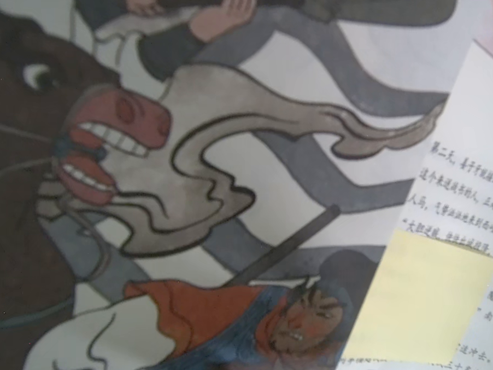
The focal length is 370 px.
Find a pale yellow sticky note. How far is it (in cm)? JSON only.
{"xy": [429, 285], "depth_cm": 14.3}
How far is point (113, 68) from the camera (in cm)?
6.0
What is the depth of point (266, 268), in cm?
9.1
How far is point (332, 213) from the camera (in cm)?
9.9
